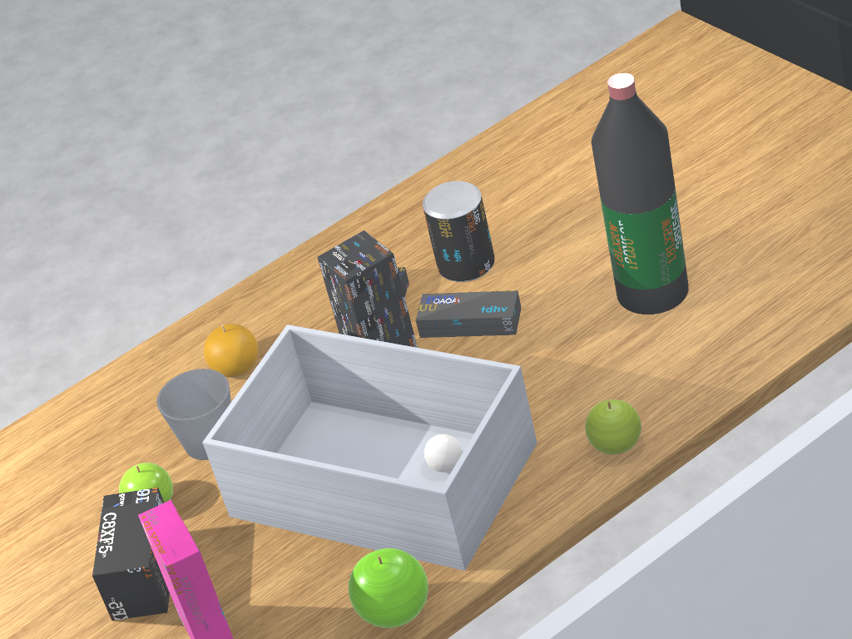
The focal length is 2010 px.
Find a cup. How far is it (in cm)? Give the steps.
Position in the image: (194, 407)
Endpoints: (178, 439), (205, 369)
Size in pixels = sqrt((205 - 178)^2 + (439 - 369)^2) = 75 px
True size: about 9.3 cm
Distance = focal length * true size / size in pixels = 2010 * 9.3 / 75 = 249.2 cm
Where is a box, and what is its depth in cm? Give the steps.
Position in the image: (366, 291)
Endpoints: (350, 238), (379, 340)
Size in pixels = sqrt((379 - 350)^2 + (340 - 238)^2) = 106 px
True size: about 12.5 cm
Distance = focal length * true size / size in pixels = 2010 * 12.5 / 106 = 237.0 cm
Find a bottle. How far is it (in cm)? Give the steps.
Position in the image: (639, 202)
Endpoints: (601, 198), (675, 188)
Size in pixels = sqrt((675 - 601)^2 + (198 - 188)^2) = 75 px
True size: about 8.6 cm
Distance = focal length * true size / size in pixels = 2010 * 8.6 / 75 = 230.5 cm
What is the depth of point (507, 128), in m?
2.766
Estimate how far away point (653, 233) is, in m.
2.340
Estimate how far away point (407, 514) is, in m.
2.139
